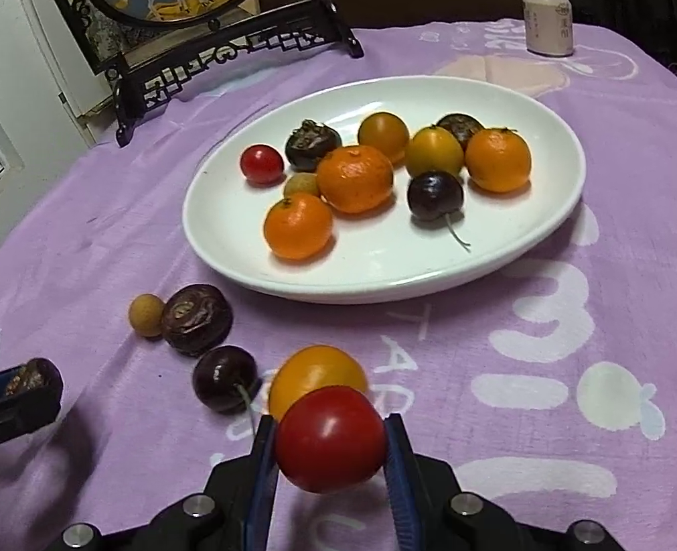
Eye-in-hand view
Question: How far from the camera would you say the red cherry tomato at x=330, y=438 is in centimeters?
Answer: 9.8 centimetres

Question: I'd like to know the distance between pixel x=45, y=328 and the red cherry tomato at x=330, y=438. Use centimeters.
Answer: 27.3 centimetres

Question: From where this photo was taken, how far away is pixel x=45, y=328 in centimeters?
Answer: 25.6 centimetres

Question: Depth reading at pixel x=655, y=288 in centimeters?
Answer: 16.2 centimetres

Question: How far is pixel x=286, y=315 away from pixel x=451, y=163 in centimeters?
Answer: 12.9 centimetres

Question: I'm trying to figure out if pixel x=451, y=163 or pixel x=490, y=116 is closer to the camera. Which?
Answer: pixel x=451, y=163

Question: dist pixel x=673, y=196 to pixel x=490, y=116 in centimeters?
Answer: 14.8 centimetres

